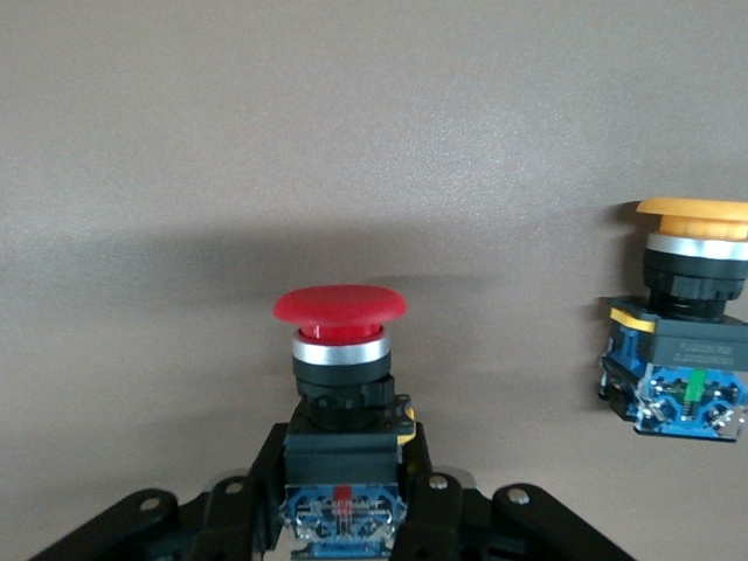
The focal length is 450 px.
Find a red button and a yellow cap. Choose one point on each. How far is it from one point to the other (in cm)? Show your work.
Red button: at (336, 314), depth ≈ 12.3 cm
Yellow cap: at (699, 219), depth ≈ 13.7 cm
Offset in the image plane ≈ 11.3 cm
Depth offset = 13.7 - 12.3 = 1.4 cm
Straight-line distance = √(offset in the image plane² + depth offset²) = √(11.3² + 1.4²) = 11.4 cm
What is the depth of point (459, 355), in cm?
16.9
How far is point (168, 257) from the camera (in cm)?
16.6
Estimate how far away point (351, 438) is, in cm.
12.6
